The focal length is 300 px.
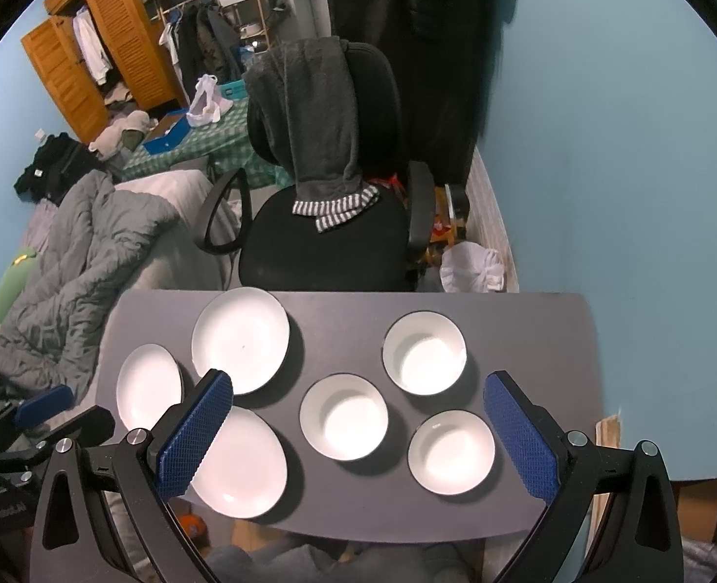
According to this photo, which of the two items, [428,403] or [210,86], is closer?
[428,403]

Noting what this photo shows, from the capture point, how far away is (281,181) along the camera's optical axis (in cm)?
147.0

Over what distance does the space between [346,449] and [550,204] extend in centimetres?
61.4

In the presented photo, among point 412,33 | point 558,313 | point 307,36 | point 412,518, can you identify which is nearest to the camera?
point 412,518

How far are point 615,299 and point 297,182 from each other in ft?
2.841

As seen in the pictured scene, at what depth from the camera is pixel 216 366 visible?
1.419 ft

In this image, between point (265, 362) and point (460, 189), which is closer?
point (265, 362)

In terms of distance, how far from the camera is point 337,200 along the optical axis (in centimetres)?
83.5

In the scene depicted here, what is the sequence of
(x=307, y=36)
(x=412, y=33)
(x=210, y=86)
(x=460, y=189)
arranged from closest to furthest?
(x=412, y=33) < (x=460, y=189) < (x=210, y=86) < (x=307, y=36)

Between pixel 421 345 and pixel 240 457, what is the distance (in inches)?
12.42

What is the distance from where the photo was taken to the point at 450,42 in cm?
62.9

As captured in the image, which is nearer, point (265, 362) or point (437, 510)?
point (437, 510)

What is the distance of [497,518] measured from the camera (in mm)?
301

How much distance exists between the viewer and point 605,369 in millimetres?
359

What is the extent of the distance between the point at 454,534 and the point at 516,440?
36.9 cm

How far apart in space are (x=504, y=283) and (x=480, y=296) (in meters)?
0.434

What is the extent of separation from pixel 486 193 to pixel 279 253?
2.396ft

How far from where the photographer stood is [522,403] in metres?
0.084

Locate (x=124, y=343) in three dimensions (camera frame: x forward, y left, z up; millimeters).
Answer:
(480, 484, -109)

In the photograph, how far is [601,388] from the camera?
0.356m

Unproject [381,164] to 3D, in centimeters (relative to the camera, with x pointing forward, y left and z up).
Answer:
(79.7, -6.6, 35.8)

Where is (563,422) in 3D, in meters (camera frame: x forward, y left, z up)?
(0.348, -0.310, -0.200)

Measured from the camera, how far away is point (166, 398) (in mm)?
421
